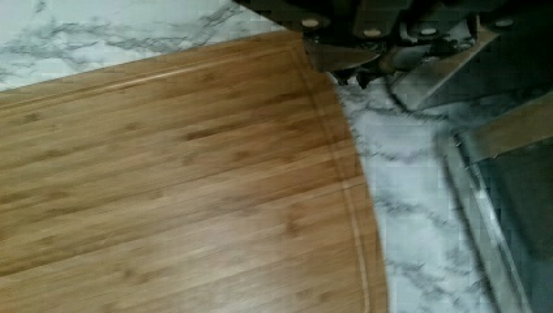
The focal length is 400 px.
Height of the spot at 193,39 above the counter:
0.0 in.
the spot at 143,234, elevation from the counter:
0.7 in.
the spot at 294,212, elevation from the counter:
0.7 in.
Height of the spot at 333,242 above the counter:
0.7 in.
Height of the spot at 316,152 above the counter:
0.7 in.
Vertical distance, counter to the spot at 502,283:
1.6 in.
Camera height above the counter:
15.0 in.
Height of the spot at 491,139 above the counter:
3.7 in.
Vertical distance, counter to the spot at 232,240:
0.7 in.
